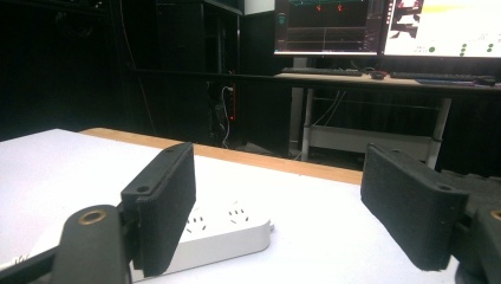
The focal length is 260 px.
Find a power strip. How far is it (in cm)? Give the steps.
Location: (227, 230)
Endpoints: (207, 205), (221, 260)
Size in pixels = sqrt((221 - 207)**2 + (260 - 205)**2) = 57 px
Actual size ~ 5.7 cm
Depth = focal length * actual size / size in pixels = 260 * 5.7 / 57 = 26.0 cm
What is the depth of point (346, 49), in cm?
156.3
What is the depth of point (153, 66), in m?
1.535
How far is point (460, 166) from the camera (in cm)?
190.5
